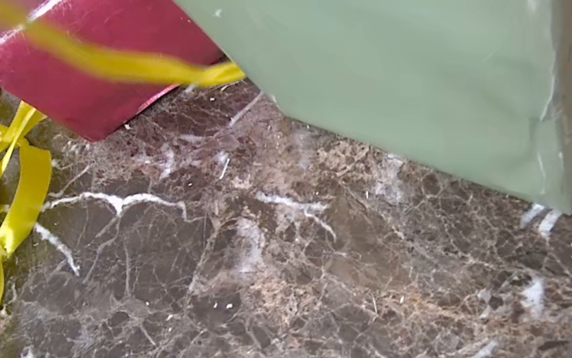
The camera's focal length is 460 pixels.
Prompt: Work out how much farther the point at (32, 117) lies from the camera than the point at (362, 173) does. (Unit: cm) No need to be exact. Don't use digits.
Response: Seventeen centimetres

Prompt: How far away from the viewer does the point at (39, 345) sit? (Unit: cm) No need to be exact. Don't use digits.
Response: Thirty-two centimetres

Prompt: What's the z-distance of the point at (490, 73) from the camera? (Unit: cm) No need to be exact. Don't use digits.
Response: Twelve centimetres

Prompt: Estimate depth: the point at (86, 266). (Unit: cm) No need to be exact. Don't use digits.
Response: Thirty-three centimetres

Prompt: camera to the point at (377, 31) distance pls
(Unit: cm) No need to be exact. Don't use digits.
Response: Fourteen centimetres

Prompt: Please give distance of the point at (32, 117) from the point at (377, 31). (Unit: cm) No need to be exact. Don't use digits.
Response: Thirty-four centimetres

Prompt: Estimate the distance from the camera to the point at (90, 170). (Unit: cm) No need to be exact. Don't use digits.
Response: Thirty-seven centimetres

